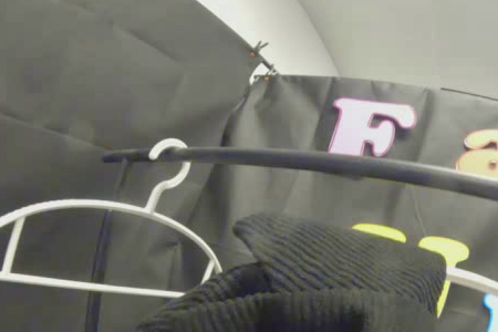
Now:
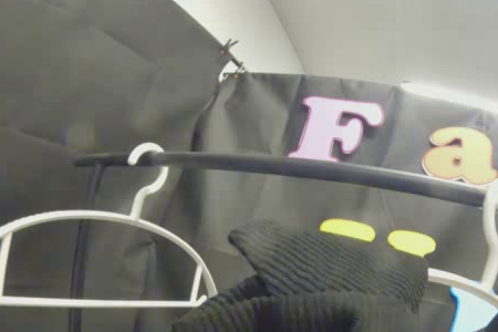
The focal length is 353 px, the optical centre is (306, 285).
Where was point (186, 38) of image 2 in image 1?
[214, 39]
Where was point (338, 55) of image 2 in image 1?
[372, 58]
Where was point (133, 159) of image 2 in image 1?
[154, 154]
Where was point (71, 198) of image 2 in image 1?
[92, 191]
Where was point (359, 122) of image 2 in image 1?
[390, 124]
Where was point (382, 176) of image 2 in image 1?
[405, 170]
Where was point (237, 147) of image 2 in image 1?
[265, 146]
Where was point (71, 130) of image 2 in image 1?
[97, 127]
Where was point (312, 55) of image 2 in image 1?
[347, 59]
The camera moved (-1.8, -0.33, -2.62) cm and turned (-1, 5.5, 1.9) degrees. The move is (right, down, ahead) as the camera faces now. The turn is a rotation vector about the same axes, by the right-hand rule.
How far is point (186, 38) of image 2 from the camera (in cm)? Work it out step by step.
Same point in image 1: (214, 39)
Lens distortion: too large to triangulate
Depth ≈ 98.0 cm
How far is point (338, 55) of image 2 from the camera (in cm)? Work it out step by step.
Same point in image 1: (372, 58)
Lens distortion: too large to triangulate
Depth ≈ 245.2 cm
